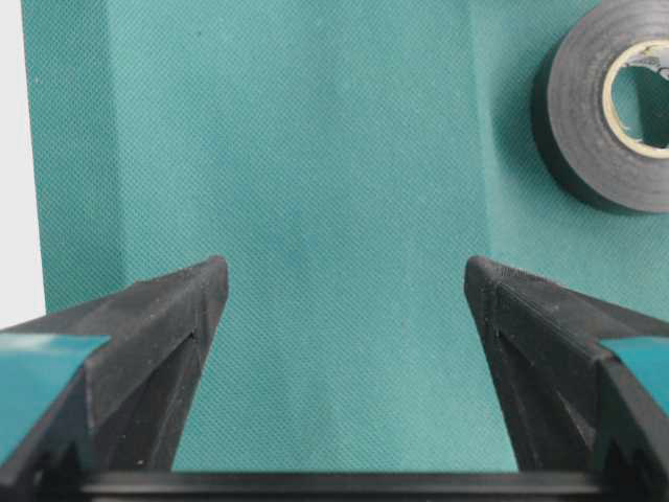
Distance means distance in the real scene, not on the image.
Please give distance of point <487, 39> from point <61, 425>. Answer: around 18.5 centimeters
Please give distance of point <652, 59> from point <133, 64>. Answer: around 16.8 centimeters
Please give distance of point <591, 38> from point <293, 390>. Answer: around 14.4 centimeters
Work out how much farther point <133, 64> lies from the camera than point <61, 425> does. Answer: around 12.8 centimeters
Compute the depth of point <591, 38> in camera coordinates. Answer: around 20.3 centimeters
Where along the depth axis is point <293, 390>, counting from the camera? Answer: around 21.4 centimeters
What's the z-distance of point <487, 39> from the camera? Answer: around 22.1 centimeters
